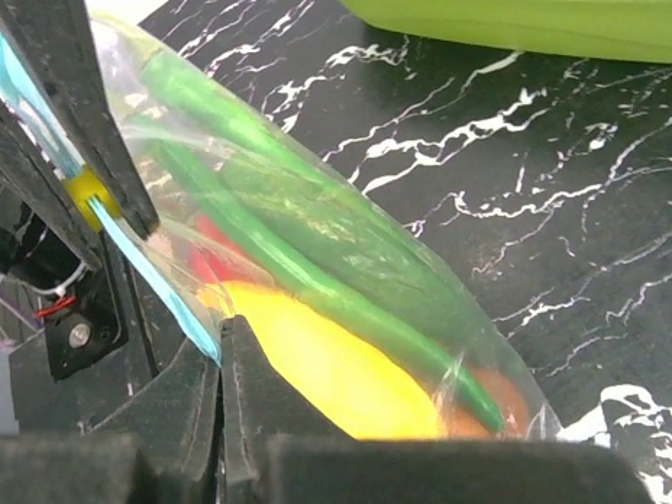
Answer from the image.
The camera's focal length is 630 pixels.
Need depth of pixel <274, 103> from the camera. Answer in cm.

51.1

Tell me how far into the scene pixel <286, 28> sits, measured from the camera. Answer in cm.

55.4

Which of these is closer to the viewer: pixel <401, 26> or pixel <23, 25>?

pixel <23, 25>

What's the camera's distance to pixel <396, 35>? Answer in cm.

49.5

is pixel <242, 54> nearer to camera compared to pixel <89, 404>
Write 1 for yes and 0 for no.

0

